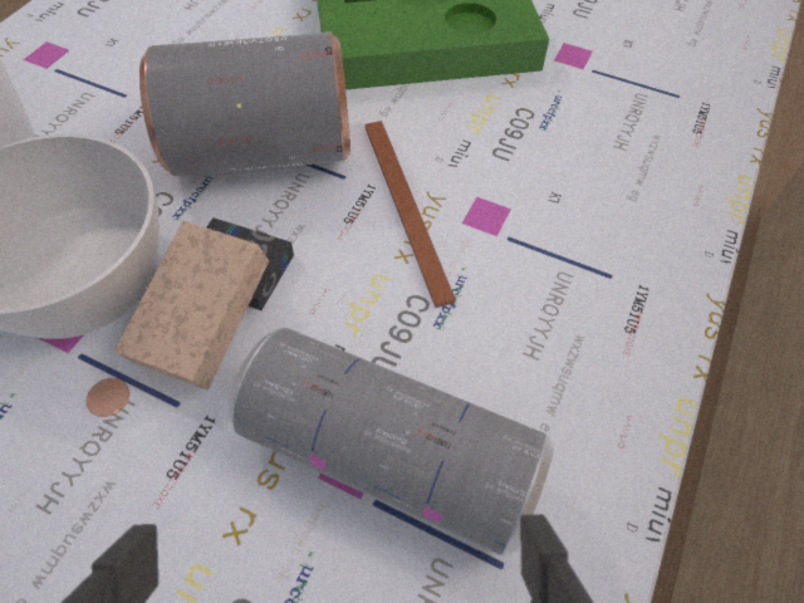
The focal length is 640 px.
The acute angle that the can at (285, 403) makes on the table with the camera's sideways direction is 24 degrees.
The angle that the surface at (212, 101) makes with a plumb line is 46 degrees.
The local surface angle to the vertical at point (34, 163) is 12 degrees.
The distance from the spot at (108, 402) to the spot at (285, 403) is 10.9 cm.
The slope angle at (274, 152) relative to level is 83 degrees.
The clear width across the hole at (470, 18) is 3.6 cm.
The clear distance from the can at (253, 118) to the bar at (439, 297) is 1.3 cm.
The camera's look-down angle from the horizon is 57 degrees.
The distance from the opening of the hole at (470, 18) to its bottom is 0.7 cm.
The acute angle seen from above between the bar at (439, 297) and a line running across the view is 73 degrees.
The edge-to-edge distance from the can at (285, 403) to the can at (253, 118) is 11.9 cm.
